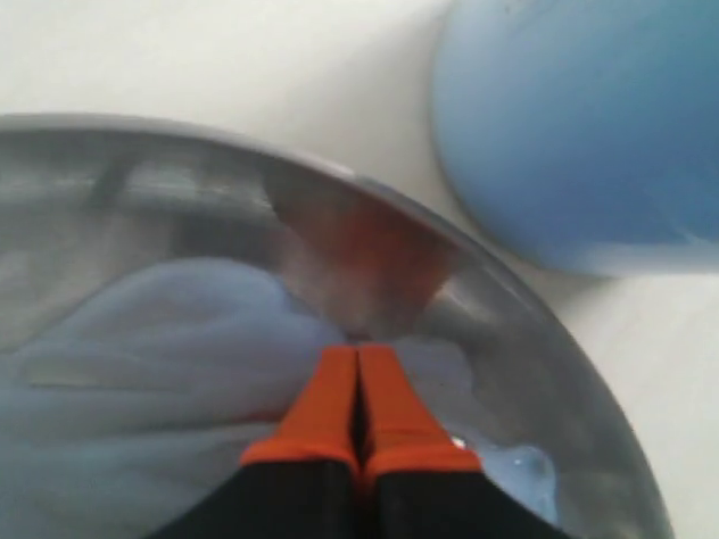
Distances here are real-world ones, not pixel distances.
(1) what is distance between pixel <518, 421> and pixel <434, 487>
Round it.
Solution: About 0.07 metres
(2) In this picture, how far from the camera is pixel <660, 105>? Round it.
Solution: About 0.07 metres
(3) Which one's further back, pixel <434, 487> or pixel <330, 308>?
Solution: Pixel <330, 308>
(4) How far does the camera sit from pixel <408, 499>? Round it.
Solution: About 0.07 metres
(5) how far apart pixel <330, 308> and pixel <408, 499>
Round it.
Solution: About 0.06 metres
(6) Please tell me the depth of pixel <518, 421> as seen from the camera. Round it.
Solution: About 0.13 metres
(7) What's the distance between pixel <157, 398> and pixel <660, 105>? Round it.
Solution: About 0.11 metres
